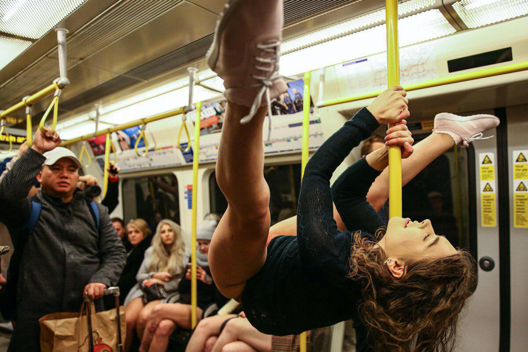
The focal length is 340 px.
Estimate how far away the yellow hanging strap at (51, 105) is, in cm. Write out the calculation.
Opposite edges: (57, 82), (42, 127)
Actual span ≈ 26.7 cm
Span in the image = √((57 - 42)² + (127 - 82)²) = 47 px
Depth = focal length · actual span / span in the image = 340 · 26.7 / 47 = 193.1 cm
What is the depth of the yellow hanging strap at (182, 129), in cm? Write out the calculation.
Opposite edges: (184, 113), (183, 152)
Actual span ≈ 28.8 cm
Span in the image = √((184 - 183)² + (152 - 113)²) = 39 px
Depth = focal length · actual span / span in the image = 340 · 28.8 / 39 = 251.1 cm
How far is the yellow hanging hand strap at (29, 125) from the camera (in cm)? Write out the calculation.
Opposite edges: (28, 105), (29, 146)
Actual span ≈ 23.7 cm
Span in the image = √((29 - 28)² + (146 - 105)²) = 41 px
Depth = focal length · actual span / span in the image = 340 · 23.7 / 41 = 196.5 cm
